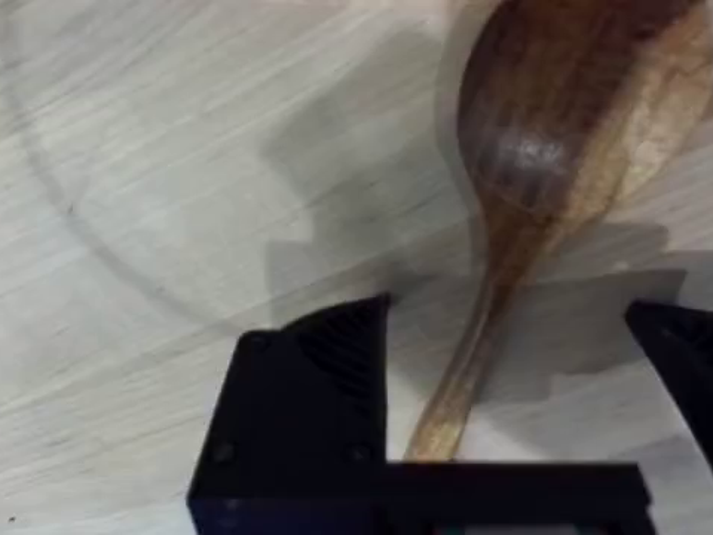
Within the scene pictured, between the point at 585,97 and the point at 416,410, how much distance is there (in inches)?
5.62

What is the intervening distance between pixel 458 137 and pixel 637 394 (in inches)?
5.55

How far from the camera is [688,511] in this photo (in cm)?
25.5

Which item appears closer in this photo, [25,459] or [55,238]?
[55,238]

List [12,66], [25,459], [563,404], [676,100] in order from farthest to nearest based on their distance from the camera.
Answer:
[25,459] > [563,404] > [12,66] > [676,100]

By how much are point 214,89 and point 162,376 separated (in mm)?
124

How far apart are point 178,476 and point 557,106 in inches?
9.15

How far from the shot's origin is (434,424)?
0.224 meters

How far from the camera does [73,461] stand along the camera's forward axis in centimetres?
26.4

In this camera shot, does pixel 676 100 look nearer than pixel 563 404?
Yes

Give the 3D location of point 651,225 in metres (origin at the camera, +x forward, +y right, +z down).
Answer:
(0.185, 0.104, -0.015)

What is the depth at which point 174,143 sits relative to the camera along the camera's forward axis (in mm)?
184

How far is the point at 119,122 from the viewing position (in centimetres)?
18.2

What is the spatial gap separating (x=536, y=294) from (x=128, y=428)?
0.189m

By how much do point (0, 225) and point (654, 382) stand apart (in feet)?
0.855

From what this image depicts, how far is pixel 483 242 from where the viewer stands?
0.193 m

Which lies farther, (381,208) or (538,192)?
(381,208)

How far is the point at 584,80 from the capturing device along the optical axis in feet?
0.507

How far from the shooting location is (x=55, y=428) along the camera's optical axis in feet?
0.832

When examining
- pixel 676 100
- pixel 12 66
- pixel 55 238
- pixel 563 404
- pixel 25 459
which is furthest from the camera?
pixel 25 459

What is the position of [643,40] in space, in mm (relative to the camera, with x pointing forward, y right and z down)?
(145, 79, -62)

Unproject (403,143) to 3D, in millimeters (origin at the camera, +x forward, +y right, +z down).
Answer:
(178, 16, -41)

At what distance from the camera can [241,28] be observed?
0.165m
